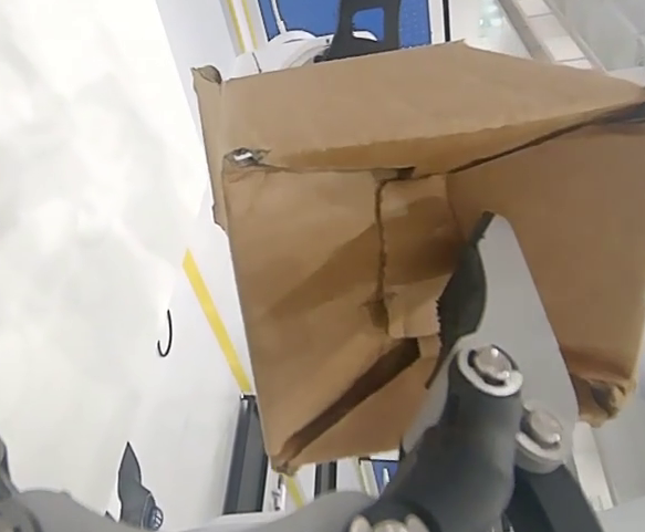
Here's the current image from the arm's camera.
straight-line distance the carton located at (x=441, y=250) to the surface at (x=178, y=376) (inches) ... 76.3
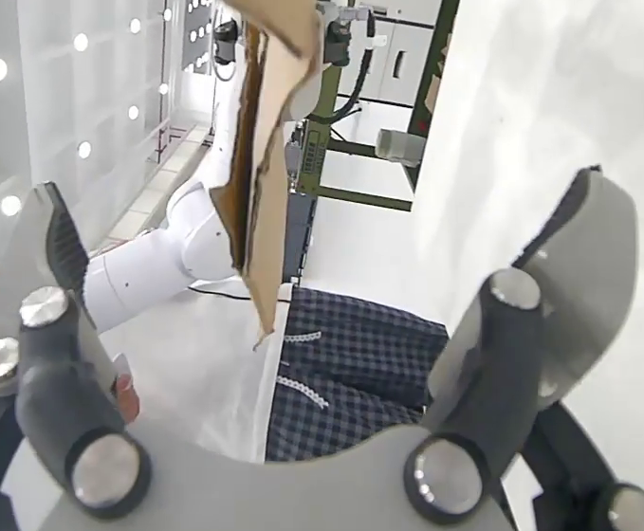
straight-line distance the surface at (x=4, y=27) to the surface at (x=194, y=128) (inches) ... 124.7
